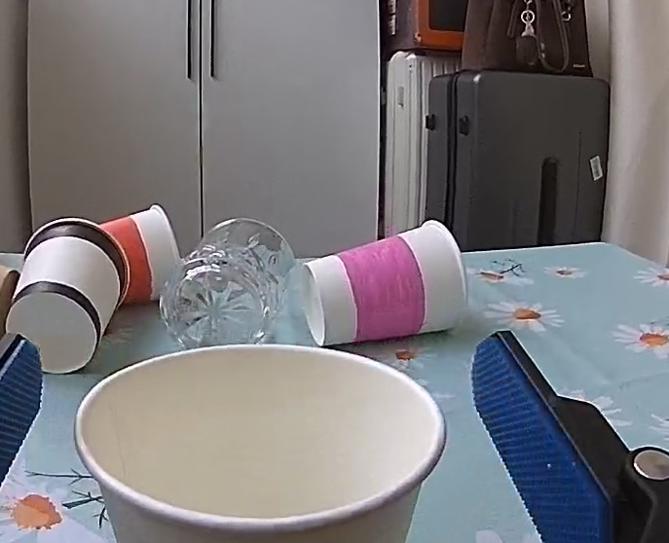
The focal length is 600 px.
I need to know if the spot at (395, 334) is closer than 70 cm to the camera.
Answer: yes
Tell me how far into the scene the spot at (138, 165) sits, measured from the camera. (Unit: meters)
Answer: approx. 1.591 m
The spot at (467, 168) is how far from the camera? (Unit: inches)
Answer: approx. 49.0 in
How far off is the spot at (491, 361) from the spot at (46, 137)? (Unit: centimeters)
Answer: approx. 168.3 cm
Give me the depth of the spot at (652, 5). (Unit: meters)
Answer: approx. 1.035 m
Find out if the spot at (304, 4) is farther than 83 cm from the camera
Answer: yes
